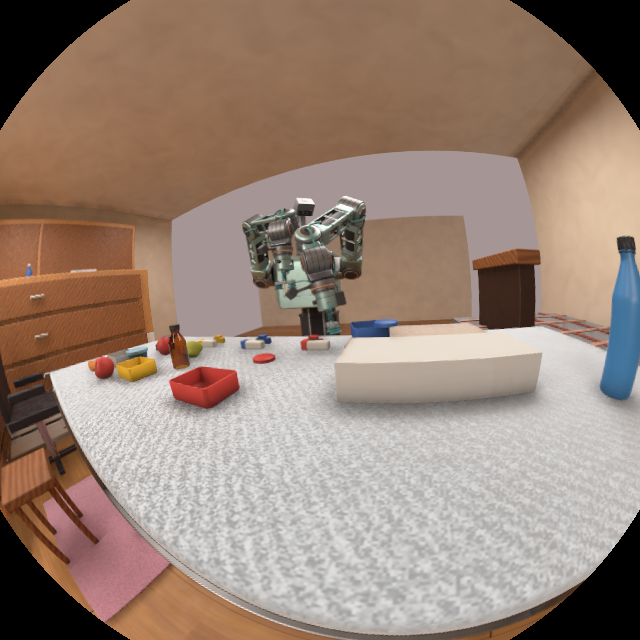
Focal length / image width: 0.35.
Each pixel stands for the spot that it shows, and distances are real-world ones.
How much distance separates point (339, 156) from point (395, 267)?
12.791ft

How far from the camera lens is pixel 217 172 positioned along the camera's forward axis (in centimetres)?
245.3

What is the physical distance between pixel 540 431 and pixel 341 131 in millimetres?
2890

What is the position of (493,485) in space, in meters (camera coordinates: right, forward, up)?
(0.137, 0.104, -0.131)

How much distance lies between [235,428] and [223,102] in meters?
2.422

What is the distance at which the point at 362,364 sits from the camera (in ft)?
0.906

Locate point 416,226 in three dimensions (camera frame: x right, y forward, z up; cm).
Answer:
(268.3, 546.8, 259.9)

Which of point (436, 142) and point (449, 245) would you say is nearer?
point (436, 142)

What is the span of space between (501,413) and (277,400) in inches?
12.10

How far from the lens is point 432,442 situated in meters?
0.182

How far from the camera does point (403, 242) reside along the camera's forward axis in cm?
566.2

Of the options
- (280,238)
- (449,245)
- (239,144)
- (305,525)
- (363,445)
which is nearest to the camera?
(305,525)

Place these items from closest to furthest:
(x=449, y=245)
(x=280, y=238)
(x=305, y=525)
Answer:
(x=305, y=525)
(x=280, y=238)
(x=449, y=245)

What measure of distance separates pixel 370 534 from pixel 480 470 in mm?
108

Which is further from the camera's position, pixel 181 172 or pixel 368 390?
pixel 181 172

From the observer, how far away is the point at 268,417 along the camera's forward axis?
267 mm

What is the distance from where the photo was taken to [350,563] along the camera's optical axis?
7.6 cm

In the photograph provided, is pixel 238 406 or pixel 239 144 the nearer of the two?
pixel 238 406

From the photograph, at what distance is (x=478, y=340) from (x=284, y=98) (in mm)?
2363

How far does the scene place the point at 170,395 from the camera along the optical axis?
0.326m

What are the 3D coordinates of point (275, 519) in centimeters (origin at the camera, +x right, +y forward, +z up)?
(-3.2, 11.5, -14.4)

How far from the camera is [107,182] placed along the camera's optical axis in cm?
160.2

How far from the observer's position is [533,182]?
158.8 cm
